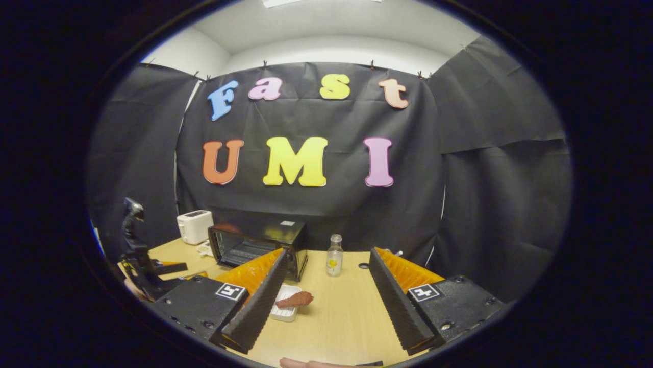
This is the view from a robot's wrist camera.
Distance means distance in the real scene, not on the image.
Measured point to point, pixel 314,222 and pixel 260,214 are 0.295 metres apart.
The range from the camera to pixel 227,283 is 0.066 metres.
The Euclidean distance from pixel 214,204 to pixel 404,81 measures 1.510 metres.
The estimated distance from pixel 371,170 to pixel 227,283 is 0.806 metres.
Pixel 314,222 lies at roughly 0.822 metres from the camera.
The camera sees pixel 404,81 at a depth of 0.787 metres.
